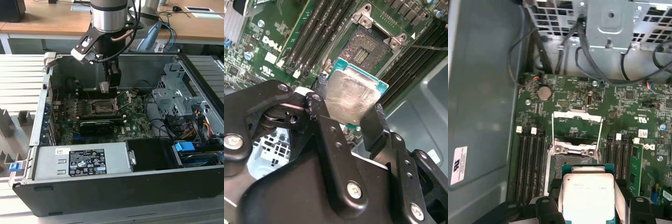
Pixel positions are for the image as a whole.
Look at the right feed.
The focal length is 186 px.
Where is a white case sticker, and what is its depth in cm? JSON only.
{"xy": [458, 165], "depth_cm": 15.6}
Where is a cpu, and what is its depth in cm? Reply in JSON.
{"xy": [586, 194], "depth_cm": 15.3}
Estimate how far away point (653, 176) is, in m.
0.258
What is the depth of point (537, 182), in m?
0.258
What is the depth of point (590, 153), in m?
0.256
